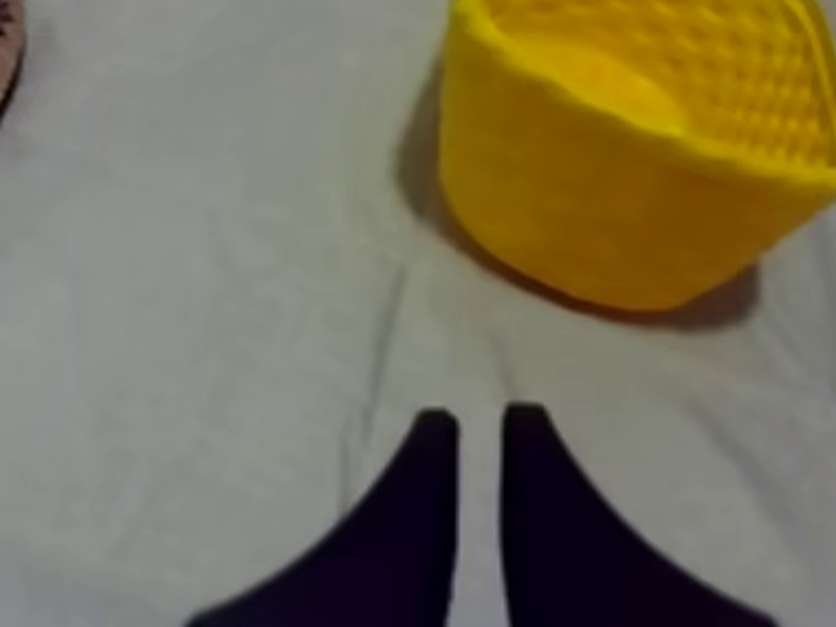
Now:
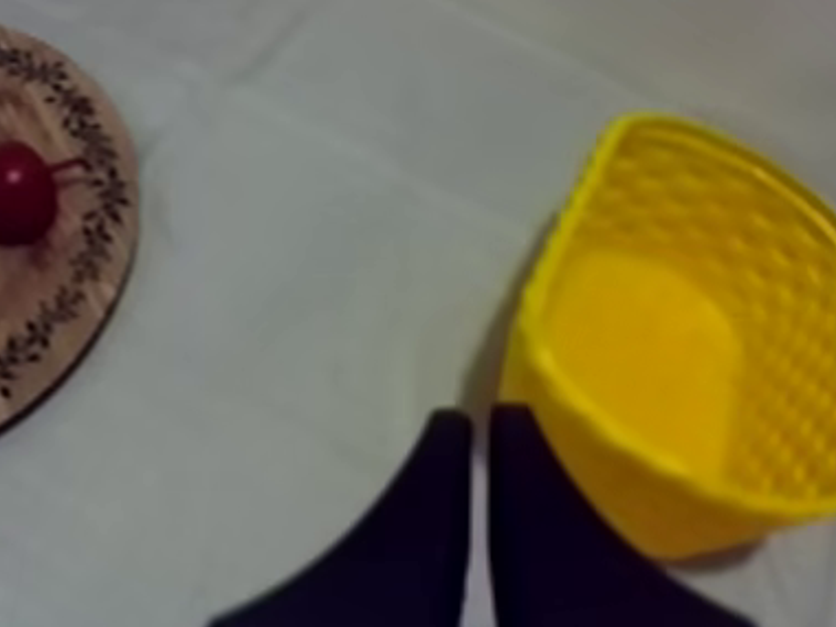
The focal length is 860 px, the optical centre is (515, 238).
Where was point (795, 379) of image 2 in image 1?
[754, 123]
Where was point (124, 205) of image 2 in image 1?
[7, 22]
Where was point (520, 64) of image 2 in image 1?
out of view
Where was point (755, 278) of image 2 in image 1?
[688, 42]
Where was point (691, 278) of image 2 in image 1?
[620, 55]
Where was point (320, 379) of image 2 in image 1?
[235, 162]
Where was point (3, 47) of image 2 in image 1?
out of view
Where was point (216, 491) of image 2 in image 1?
[127, 282]
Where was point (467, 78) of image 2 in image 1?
out of view
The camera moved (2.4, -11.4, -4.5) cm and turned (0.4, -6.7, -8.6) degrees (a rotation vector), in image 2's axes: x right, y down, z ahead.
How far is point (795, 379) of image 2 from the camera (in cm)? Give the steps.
Same point in image 1: (754, 123)
Lens distortion: too large to triangulate
Depth ~ 46.1 cm
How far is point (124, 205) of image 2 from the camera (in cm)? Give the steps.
Same point in image 1: (7, 22)
Lens distortion: too large to triangulate
Depth ~ 41.2 cm
